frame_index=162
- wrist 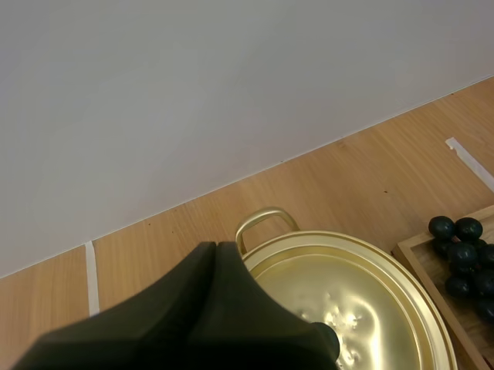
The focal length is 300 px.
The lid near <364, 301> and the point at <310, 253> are 5.2 cm apart.
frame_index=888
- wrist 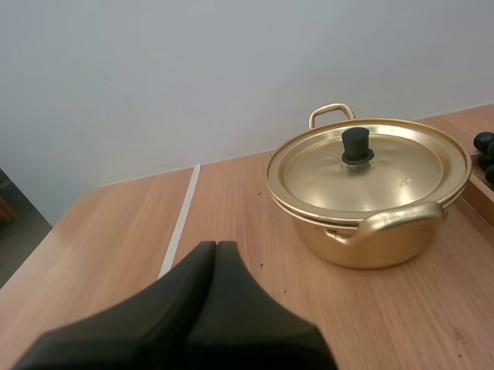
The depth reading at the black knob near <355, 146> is 25.3 cm.
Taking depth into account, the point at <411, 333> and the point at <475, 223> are 13.4 cm apart.
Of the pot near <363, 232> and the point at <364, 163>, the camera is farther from the point at <364, 163>.
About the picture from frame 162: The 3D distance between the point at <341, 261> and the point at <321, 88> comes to 17.1 cm.
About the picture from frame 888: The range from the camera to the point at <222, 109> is 45.7 cm.
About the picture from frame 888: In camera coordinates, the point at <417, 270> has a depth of 24.8 cm.
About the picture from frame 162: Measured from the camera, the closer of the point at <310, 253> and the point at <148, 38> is the point at <148, 38>.
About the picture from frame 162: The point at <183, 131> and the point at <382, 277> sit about 21.1 cm from each other.
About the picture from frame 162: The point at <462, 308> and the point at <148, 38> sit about 32.9 cm from each other.
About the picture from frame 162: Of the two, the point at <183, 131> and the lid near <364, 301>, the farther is the point at <183, 131>.
